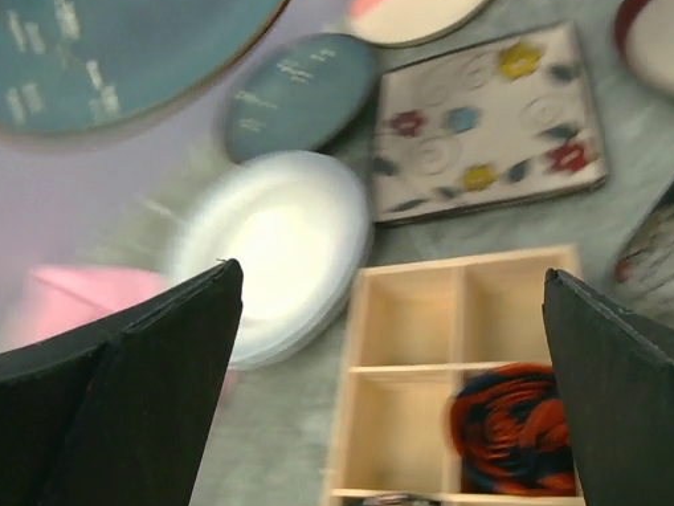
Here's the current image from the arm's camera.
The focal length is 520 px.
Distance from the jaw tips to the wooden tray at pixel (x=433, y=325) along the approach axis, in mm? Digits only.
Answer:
113
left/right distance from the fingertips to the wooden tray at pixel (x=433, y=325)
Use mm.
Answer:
21 to the right
